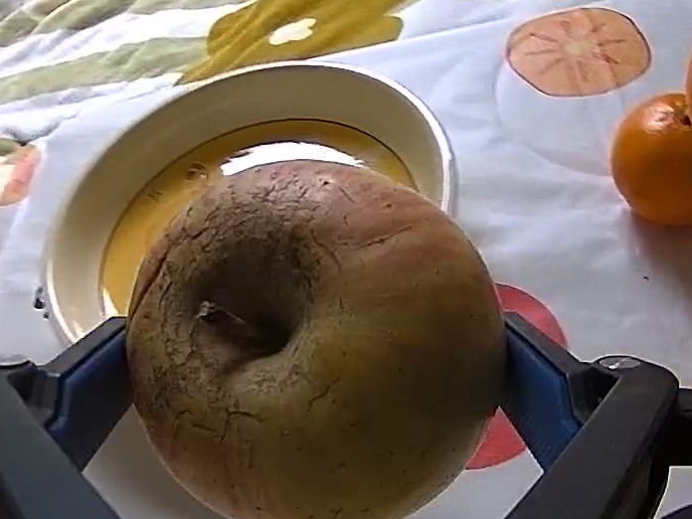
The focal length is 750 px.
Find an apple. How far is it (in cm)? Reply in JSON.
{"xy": [317, 325], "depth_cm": 11.5}
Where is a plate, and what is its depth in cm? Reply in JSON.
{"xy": [227, 117], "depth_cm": 41.4}
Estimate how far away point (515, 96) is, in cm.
39.2
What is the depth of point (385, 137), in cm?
37.6
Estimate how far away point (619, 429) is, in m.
0.08
